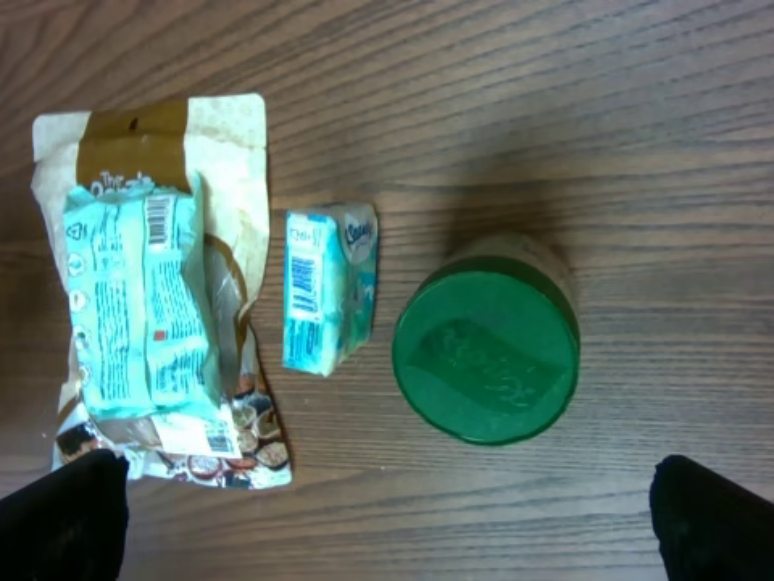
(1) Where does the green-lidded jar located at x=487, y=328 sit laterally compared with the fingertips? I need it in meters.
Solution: 0.029 to the right
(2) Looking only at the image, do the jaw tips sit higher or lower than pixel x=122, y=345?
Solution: lower
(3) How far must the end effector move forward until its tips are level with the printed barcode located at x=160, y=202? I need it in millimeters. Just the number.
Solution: 187
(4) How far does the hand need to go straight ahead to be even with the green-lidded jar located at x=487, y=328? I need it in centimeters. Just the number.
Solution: 8.5
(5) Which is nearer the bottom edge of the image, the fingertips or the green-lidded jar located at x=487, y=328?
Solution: the fingertips
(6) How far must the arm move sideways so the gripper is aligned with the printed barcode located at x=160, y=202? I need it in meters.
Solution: 0.124 to the left
